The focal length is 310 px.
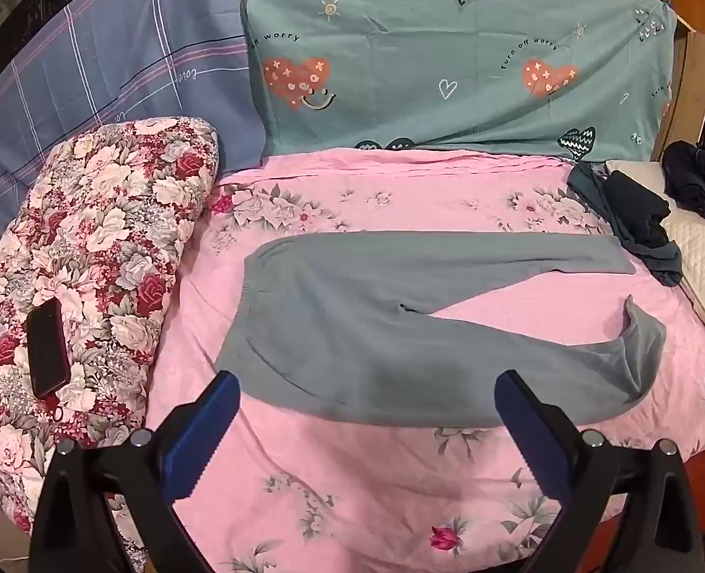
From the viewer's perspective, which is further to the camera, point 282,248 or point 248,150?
point 248,150

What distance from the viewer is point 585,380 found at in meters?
0.31

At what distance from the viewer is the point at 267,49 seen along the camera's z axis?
1.647 feet

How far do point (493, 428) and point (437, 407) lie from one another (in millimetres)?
71

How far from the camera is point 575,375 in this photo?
0.32 m

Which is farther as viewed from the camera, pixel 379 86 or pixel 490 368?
pixel 379 86

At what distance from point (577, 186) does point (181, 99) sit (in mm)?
964

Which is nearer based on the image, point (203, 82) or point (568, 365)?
point (568, 365)

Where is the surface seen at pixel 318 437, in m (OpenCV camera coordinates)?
(-0.039, 0.167, 0.317)

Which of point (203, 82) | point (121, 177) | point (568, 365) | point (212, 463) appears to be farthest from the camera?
point (203, 82)

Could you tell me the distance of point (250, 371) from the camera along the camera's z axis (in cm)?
35.5

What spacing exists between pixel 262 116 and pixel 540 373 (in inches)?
29.97

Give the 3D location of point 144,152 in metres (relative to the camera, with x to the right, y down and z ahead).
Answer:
(-0.412, -0.261, 0.474)

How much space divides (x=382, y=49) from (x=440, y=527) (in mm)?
786

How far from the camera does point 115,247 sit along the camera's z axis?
37.8 centimetres

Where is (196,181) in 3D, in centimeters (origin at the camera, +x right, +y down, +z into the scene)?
(-30.5, -20.1, 53.0)

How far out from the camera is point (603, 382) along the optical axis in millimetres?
302

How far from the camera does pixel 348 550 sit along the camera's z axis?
0.735 ft

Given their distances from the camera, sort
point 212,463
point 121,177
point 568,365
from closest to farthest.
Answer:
point 212,463, point 568,365, point 121,177

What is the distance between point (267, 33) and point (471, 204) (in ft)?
1.82

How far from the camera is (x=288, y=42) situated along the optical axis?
19.39 inches

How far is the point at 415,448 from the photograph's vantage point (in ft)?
0.98

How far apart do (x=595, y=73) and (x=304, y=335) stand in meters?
0.93
